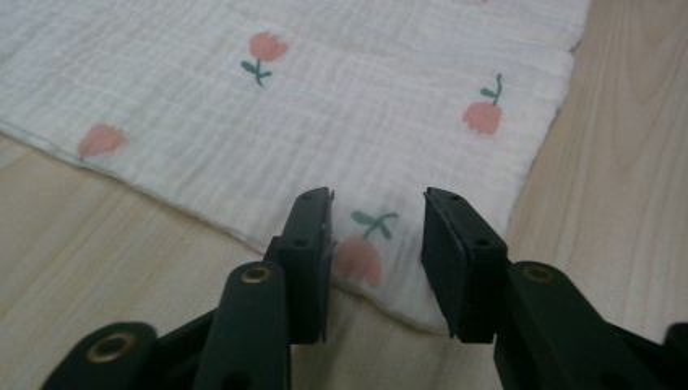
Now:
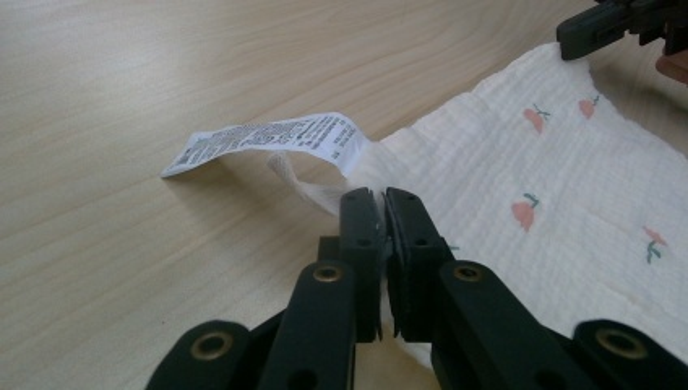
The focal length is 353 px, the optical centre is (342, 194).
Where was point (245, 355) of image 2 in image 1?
on the gripper
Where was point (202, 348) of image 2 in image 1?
on the gripper
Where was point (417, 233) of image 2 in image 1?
on the gripper
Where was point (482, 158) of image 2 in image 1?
out of view
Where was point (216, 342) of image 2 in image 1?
on the gripper
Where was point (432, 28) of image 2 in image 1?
out of view
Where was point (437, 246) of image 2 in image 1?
on the gripper
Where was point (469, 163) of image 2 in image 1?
out of view
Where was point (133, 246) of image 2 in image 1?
out of view
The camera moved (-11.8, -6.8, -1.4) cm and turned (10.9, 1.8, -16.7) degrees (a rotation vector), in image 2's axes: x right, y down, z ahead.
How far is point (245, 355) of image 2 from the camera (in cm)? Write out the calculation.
In image 1: it moves with the camera, so can't triangulate
Depth by eye ≈ 5.6 cm
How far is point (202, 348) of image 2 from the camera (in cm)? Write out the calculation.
In image 1: it moves with the camera, so can't triangulate
Depth by eye ≈ 5.7 cm
